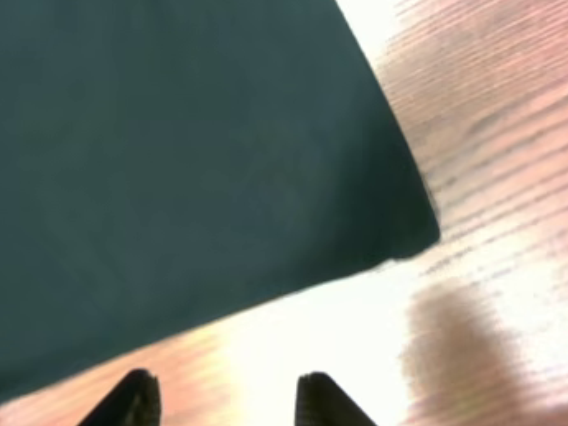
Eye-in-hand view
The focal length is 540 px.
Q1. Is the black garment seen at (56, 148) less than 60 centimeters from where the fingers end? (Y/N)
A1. Y

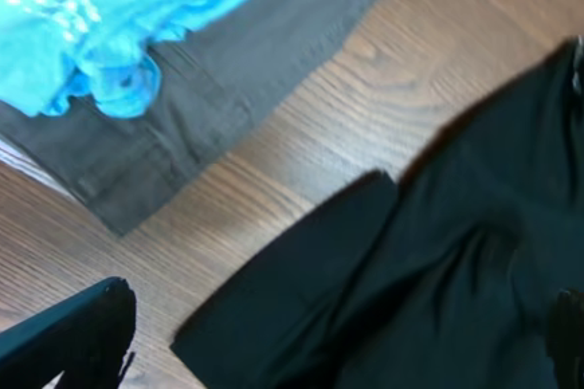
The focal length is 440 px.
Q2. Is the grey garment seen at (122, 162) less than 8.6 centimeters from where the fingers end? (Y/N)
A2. N

